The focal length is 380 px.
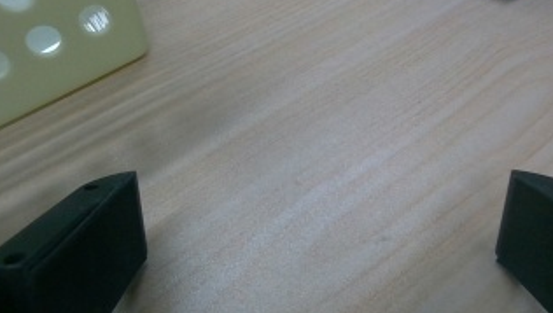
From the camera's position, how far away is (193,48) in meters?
0.140

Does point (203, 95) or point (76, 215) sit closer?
point (76, 215)

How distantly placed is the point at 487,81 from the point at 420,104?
2.8cm

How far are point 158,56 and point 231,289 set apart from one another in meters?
0.087

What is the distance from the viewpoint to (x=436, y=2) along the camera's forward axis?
0.153m

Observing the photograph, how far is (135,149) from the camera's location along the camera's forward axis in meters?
0.116

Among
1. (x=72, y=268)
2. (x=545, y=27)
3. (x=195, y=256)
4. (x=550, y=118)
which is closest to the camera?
(x=72, y=268)

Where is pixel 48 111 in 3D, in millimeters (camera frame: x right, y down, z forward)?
(-73, -15, 124)

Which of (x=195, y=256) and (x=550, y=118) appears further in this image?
(x=550, y=118)

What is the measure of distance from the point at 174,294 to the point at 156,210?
0.024 metres

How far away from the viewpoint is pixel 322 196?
4.18 inches

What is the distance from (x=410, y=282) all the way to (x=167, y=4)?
135 mm

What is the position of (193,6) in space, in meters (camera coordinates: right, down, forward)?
(-0.033, -0.060, 0.153)

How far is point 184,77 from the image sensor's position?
0.132 m

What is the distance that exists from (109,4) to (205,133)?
47mm

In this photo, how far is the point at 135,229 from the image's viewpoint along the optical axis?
0.081 meters

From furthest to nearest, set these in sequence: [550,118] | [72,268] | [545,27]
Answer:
[545,27]
[550,118]
[72,268]

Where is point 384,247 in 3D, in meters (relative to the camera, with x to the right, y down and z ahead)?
(0.028, 0.024, 0.098)

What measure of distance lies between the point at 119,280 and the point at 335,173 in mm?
62

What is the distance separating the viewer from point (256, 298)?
0.091m

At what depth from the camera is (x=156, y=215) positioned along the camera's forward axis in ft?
0.341

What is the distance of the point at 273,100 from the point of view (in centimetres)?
12.6

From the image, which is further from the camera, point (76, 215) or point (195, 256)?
point (195, 256)
